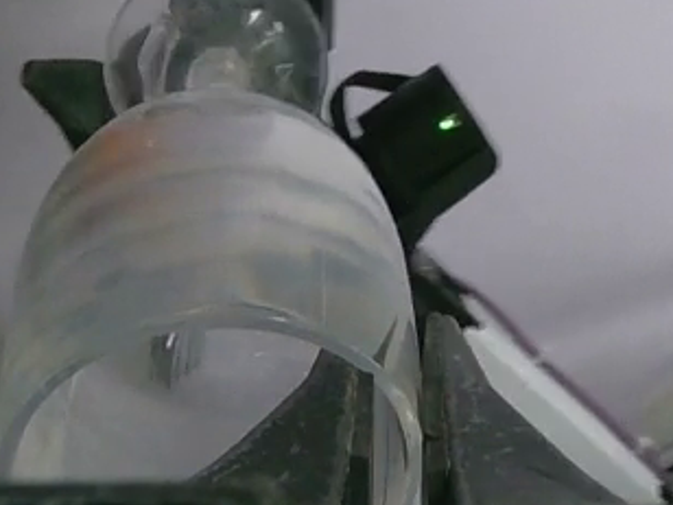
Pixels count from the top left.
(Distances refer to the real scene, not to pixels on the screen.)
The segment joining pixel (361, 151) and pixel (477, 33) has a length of 353 mm.
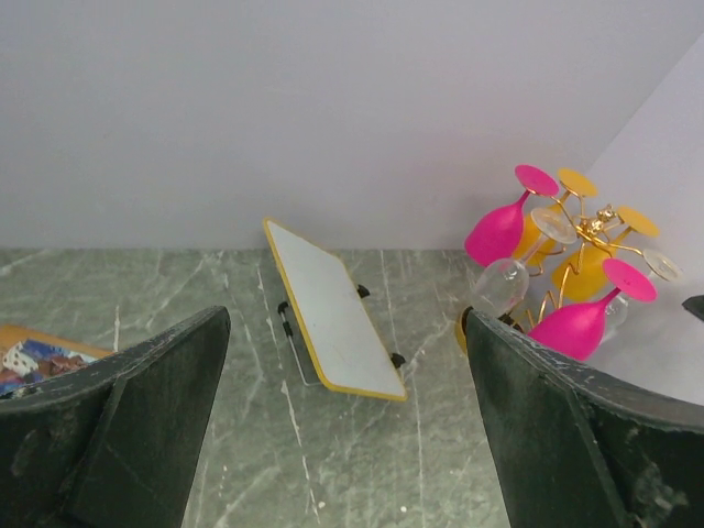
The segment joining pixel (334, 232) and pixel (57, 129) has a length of 467 mm.
